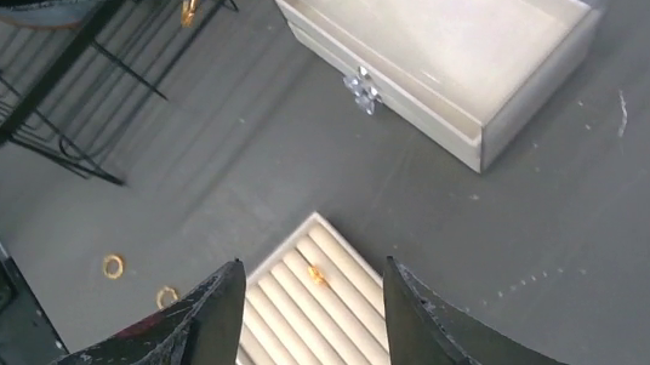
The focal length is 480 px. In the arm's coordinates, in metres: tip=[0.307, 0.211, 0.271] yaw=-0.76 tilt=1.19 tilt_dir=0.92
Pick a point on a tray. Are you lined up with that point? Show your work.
Tray: at (302, 360)
Where the gripper would land if it went straight down: (400, 323)
Offset right in the picture ≈ -0.079 m
Offset up in the picture ≈ -0.030 m
Picture right, in the arm's axes = (cos(yaw), sin(yaw)) = (cos(-0.76), sin(-0.76)) = (0.725, -0.689)
Picture up, in the arm's axes = (-sin(yaw), cos(yaw)) = (0.689, 0.725)
Move = offset right * picture right + offset up * picture up = -0.079 * (0.725, -0.689) + (-0.030) * (0.689, 0.725) = (-0.078, 0.033) m
Goal = tip + move = (0.307, 0.211) + (-0.078, 0.033) = (0.229, 0.244) m
Length of the move = sqrt((-0.078)^2 + 0.033^2) = 0.085 m
Lined up (within 0.02 m)? 0.085 >= 0.02, so no
